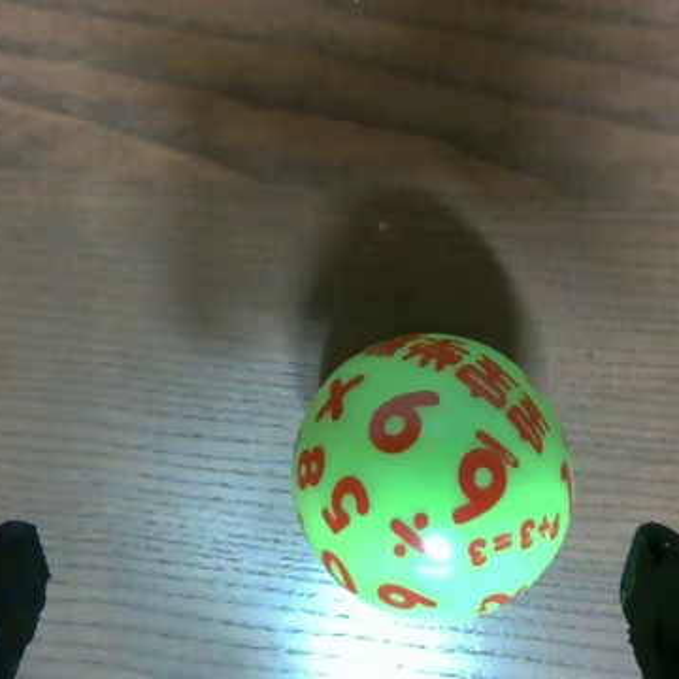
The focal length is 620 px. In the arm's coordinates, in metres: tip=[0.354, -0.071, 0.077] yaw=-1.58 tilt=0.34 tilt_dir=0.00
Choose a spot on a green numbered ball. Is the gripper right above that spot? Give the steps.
Green numbered ball: pixel (434, 480)
Spot straight below the gripper: (320, 484)
Gap right in the image: about 0.022 m
Gap up in the image: about 0.004 m
Image right, in the arm's axes = (cos(yaw), sin(yaw)) = (cos(-1.58), sin(-1.58)) = (-0.009, -1.000)
Image up, in the arm's axes = (-sin(yaw), cos(yaw)) = (1.000, -0.009)
Move = gap right * image right + gap up * image up = 0.022 * (-0.009, -1.000) + 0.004 * (1.000, -0.009) = (0.004, -0.022) m
New position = tip + move = (0.354, -0.071) + (0.004, -0.022) = (0.358, -0.093) m
Distance to move = sqrt(0.004^2 + (-0.022)^2) = 0.022 m
Lined up (within 0.02 m)? 0.022 >= 0.02, so no
